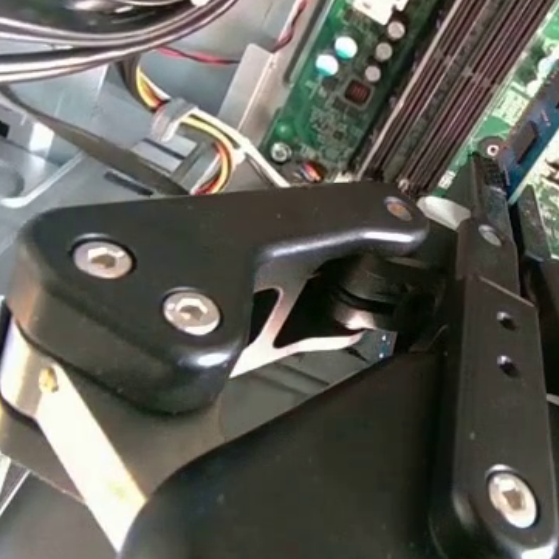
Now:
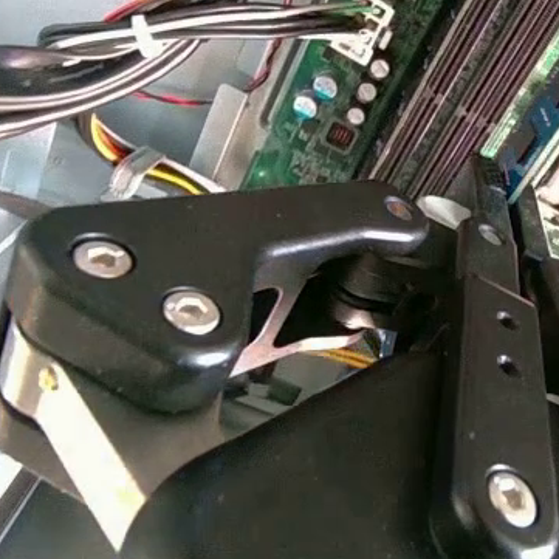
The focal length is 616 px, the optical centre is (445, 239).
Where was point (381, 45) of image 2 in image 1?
[399, 7]
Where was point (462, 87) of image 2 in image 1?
[469, 50]
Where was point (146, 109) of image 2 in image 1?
[177, 66]
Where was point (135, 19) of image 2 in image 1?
out of view
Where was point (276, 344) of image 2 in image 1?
on the gripper
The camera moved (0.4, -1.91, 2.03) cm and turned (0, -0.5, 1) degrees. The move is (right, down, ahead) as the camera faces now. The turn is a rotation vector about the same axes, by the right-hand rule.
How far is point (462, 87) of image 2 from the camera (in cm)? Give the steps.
In image 1: (469, 50)
Lens distortion: small
With the camera's turn undone = (469, 50) rotated by (0, 0.5, -1) degrees = (471, 49)
Shift in y = 49 − 87 = -38 px
Pixels from centre = 49 − 239 = -190 px
Depth = (focal length × move down − pixels from centre × move ahead) ÷ shift = (616 × (-1.91) − (-190) × 2.03) ÷ (-38) = (-1176.56 − (-385.7)) ÷ (-38) = -790.86 ÷ (-38) = 20.8 cm
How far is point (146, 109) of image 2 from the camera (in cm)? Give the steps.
In image 1: (177, 66)
Lens distortion: small
With the camera's turn undone = (177, 66) rotated by (0, 0.5, -1) degrees = (180, 71)
Shift in y = 71 − 109 = -38 px
Pixels from centre = 71 − 239 = -168 px
Depth = (focal length × move down − pixels from centre × move ahead) ÷ shift = (616 × (-1.91) − (-168) × 2.03) ÷ (-38) = (-1176.56 − (-341.04)) ÷ (-38) = -835.52 ÷ (-38) = 22.0 cm
